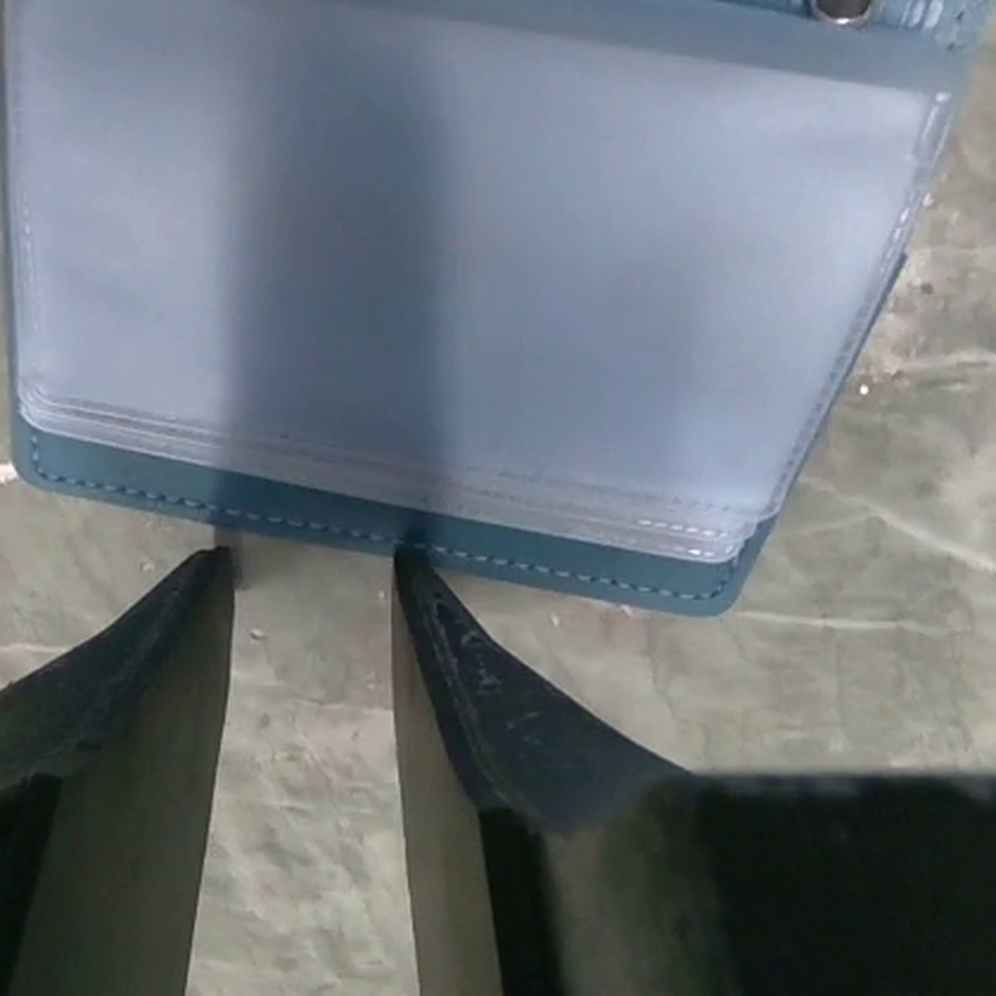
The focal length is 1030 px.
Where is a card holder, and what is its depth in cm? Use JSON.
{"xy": [463, 205], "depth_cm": 11.4}
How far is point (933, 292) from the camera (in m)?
0.123
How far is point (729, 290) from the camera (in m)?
0.114
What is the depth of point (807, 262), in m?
0.111
